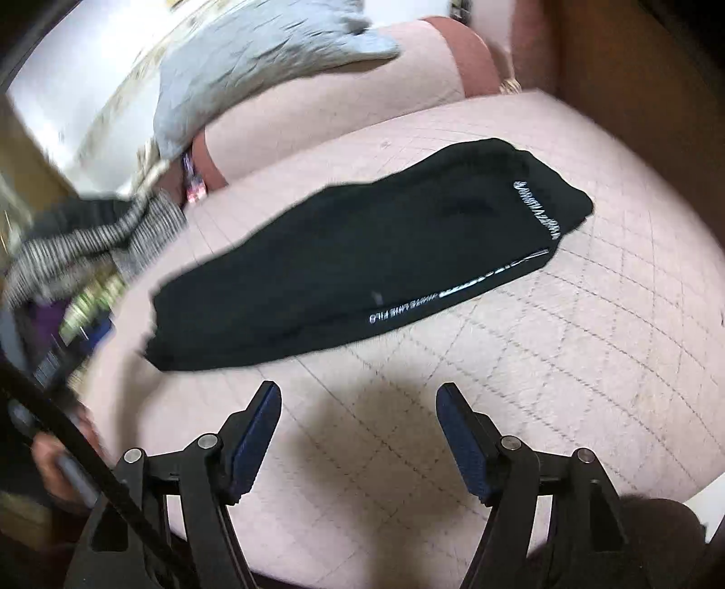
What's the depth of point column 142, row 205 in this frame (cm)? Reply in plain English. 54.8 cm.
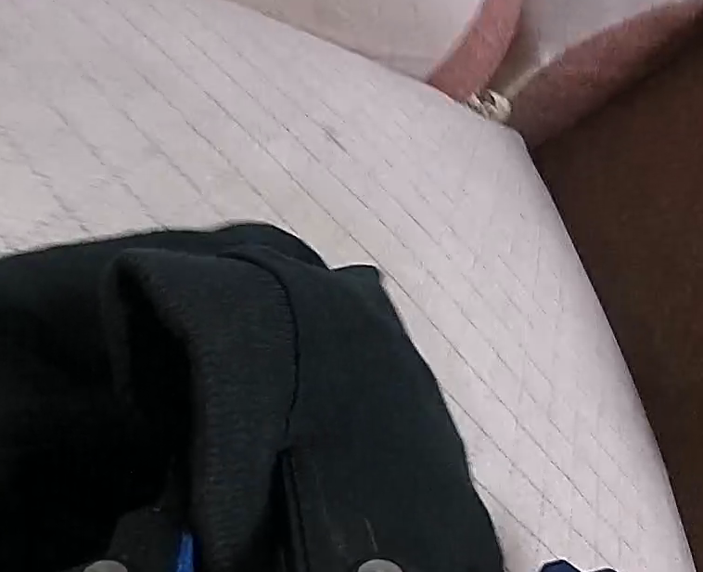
What's the depth of point column 573, row 410 in this frame (cm)? Reply in plain English. 42.1 cm.
